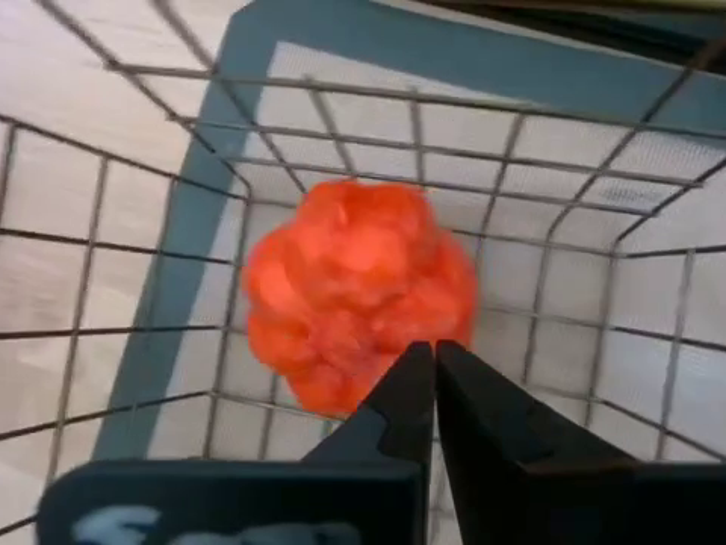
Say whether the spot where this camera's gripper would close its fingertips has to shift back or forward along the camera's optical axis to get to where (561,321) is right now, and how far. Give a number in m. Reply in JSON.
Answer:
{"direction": "forward", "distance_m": 0.079}

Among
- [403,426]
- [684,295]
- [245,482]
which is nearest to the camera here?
[245,482]

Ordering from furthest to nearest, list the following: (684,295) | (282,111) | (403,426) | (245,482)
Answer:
1. (282,111)
2. (684,295)
3. (403,426)
4. (245,482)

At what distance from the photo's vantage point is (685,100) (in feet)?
0.597

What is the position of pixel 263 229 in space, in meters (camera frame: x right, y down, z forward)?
(-0.042, -0.019, 0.213)

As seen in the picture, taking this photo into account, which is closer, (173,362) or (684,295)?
(684,295)

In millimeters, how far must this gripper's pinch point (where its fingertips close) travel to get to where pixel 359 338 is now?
36

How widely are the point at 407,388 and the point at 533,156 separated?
14.5 cm

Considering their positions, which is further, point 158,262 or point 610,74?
point 158,262

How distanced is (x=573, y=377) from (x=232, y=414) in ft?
0.466

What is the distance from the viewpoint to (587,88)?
7.47 inches

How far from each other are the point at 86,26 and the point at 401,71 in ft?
0.498

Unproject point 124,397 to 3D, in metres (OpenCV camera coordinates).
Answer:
(-0.106, 0.056, 0.222)

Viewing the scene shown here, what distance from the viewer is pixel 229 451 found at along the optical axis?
21.1 centimetres

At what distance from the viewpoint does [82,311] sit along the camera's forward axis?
0.742 feet

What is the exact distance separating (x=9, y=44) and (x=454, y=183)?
22.5 centimetres

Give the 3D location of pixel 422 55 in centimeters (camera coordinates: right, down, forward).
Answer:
(2.5, -9.1, 20.3)

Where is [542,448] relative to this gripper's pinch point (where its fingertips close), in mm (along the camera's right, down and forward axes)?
(7, 2, -50)

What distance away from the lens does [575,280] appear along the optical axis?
188mm

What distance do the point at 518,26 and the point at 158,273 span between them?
18.6cm

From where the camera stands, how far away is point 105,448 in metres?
0.222

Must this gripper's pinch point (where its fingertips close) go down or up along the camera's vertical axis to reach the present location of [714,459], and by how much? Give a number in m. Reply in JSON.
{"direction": "down", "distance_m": 0.050}

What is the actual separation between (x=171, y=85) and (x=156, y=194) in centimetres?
5.0

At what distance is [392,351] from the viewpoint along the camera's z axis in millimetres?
141

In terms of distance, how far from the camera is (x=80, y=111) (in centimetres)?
23.2

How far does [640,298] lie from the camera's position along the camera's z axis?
183 mm

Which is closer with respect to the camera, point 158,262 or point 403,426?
point 403,426
